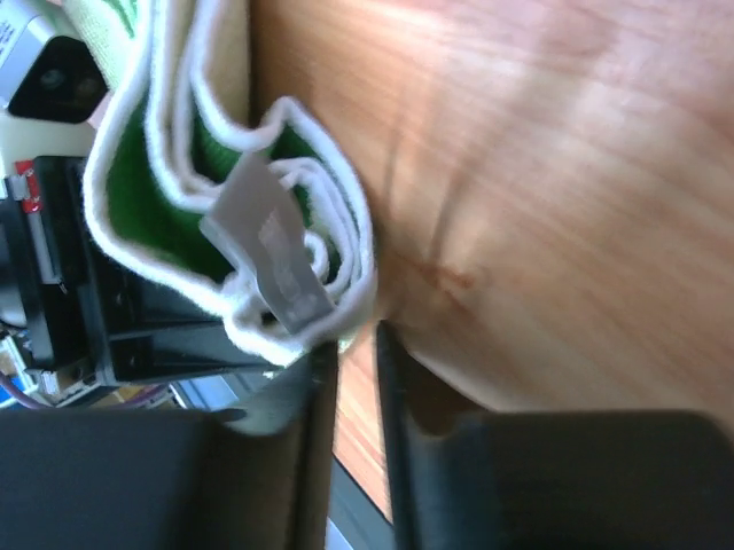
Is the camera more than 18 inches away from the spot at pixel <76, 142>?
no
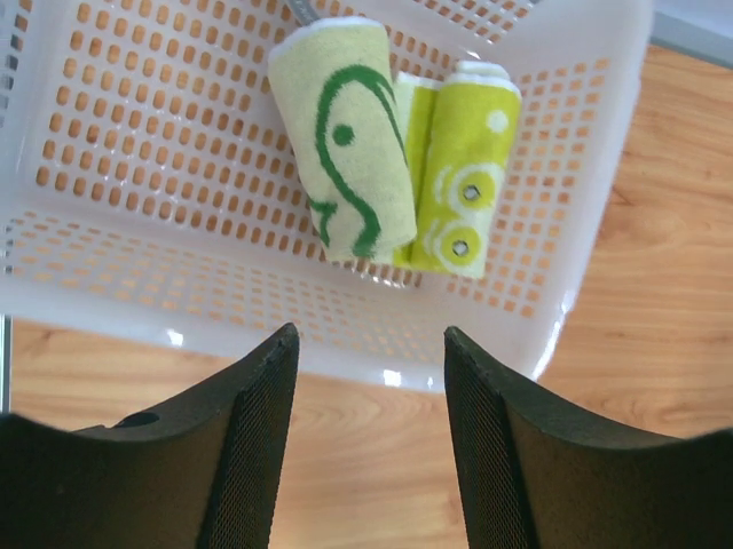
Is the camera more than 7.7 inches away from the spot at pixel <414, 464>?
yes
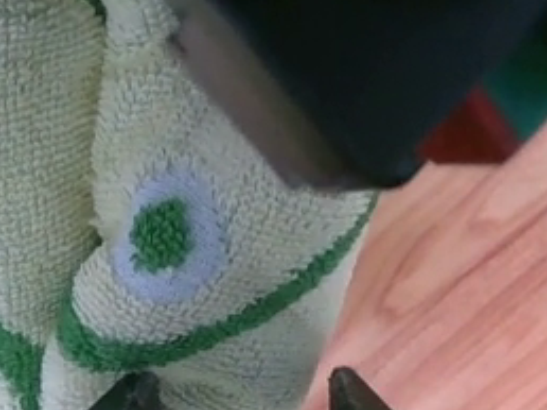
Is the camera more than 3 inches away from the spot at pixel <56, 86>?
yes
